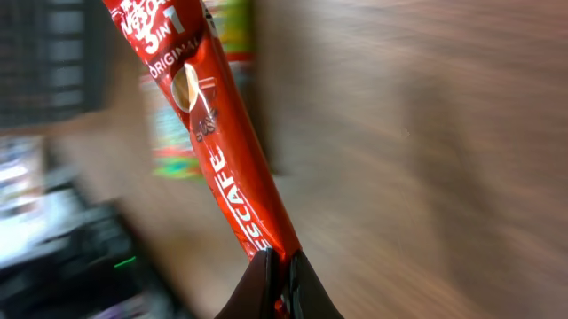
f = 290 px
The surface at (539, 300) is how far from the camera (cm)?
13.1 centimeters.
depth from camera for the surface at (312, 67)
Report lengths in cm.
19.6 centimeters.
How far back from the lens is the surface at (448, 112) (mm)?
146 millimeters.
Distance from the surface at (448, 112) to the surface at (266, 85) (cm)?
12.9 centimeters.
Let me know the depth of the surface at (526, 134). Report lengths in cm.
12.7 centimeters.
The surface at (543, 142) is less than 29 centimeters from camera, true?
Yep.
